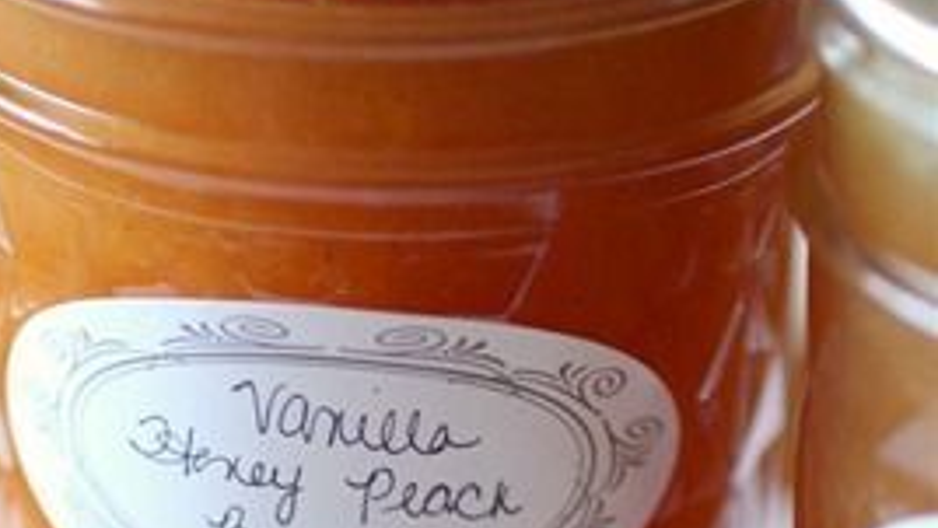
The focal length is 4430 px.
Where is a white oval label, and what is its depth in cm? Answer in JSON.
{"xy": [337, 466], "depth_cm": 34.6}
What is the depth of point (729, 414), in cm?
36.4
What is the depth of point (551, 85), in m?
0.336
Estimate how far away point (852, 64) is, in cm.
32.1
